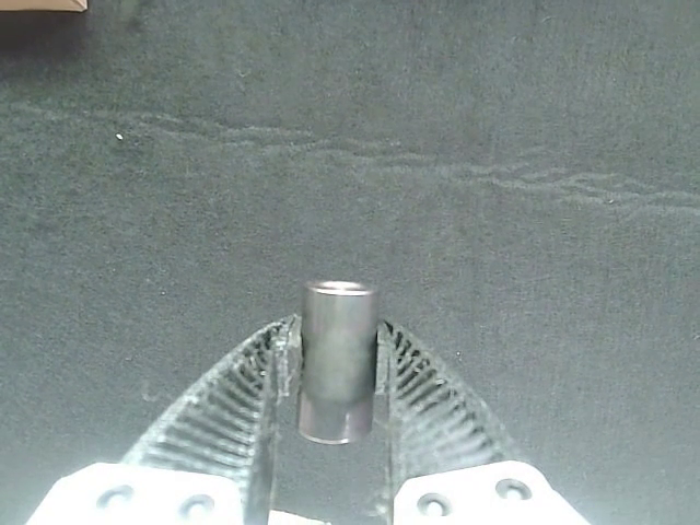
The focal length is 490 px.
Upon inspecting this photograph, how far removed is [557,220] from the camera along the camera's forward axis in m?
0.277

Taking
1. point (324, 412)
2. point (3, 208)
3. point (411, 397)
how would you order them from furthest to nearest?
point (3, 208), point (324, 412), point (411, 397)

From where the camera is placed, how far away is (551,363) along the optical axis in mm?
285

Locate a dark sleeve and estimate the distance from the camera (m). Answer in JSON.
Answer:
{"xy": [336, 361], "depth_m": 0.125}

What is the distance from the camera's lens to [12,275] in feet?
0.834

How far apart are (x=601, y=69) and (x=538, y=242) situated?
3.93 inches

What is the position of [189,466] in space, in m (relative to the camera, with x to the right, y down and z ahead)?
(-0.029, 0.034, 0.083)

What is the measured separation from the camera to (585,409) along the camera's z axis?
28.9cm

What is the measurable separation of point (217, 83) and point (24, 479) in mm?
235

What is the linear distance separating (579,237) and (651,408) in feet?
0.368

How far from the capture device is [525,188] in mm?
274

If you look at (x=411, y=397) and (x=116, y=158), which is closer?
(x=411, y=397)

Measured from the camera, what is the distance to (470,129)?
0.268 metres

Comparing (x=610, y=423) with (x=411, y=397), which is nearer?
(x=411, y=397)

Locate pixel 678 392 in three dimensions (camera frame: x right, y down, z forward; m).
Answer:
(0.187, 0.077, 0.293)

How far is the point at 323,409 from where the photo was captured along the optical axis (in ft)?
0.412

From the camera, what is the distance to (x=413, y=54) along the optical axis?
0.262 meters

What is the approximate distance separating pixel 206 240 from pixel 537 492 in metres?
0.219
